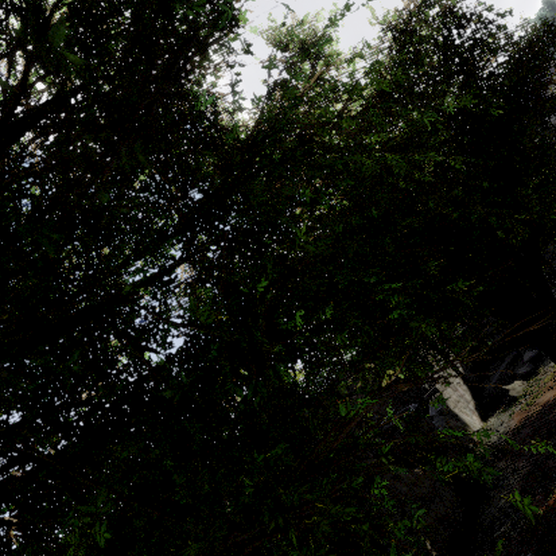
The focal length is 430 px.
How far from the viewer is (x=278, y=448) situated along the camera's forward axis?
6.05 feet

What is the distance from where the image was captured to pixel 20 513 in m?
2.23

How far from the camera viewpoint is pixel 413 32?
792cm

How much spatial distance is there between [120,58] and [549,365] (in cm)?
2117

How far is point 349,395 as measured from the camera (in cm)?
494

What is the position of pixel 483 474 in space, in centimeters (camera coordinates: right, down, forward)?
(78, 74, 160)

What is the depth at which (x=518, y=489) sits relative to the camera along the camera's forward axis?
472 inches

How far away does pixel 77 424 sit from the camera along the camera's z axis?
221cm

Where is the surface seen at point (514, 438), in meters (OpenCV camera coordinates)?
(8.50, 5.70, 14.89)

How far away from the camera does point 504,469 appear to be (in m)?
13.9

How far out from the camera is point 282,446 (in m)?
1.84

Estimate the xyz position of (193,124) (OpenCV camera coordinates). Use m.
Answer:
(-0.83, -1.55, 4.37)

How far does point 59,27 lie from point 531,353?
81.5ft

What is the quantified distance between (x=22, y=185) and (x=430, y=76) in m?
7.72

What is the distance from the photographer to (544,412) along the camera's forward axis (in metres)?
14.7
